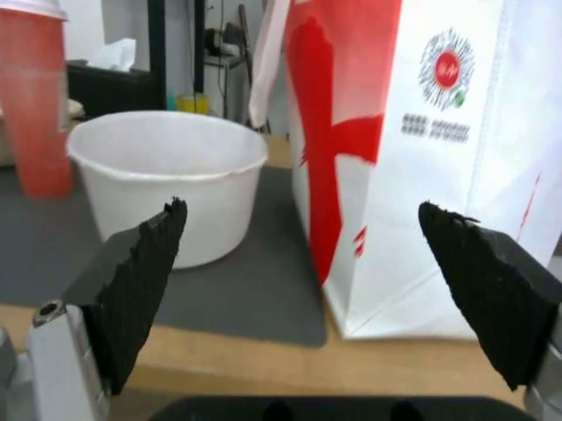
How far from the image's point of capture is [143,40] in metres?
0.96

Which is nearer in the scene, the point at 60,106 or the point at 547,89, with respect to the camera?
the point at 547,89

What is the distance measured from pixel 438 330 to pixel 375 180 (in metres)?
0.14

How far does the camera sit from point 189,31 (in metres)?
1.33

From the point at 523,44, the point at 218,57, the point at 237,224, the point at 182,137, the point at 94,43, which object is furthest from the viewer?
the point at 218,57

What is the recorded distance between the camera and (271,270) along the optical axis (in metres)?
0.36

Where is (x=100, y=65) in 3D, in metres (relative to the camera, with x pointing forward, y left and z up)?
(0.700, 0.449, 0.268)

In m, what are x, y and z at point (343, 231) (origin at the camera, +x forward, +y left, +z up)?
(0.266, -0.057, -0.015)

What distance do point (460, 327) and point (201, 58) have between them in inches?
56.72

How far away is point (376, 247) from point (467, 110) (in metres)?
0.11

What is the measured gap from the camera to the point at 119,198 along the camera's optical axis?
27.7 centimetres

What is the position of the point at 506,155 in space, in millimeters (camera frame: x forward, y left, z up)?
(236, -188, 34)

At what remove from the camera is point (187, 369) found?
0.24m

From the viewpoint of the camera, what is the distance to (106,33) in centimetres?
79.0

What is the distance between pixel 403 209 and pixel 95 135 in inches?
14.93

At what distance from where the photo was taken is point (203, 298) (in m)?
0.30

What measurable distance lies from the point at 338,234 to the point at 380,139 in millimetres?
79

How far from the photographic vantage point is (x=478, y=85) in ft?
0.72

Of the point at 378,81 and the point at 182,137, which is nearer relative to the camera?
the point at 378,81

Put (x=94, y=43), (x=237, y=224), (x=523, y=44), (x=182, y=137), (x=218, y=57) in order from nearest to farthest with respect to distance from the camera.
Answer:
(x=523, y=44), (x=237, y=224), (x=182, y=137), (x=94, y=43), (x=218, y=57)

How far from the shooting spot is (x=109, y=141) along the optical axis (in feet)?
1.29

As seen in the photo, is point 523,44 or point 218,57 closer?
point 523,44

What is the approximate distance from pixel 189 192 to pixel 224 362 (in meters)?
0.12
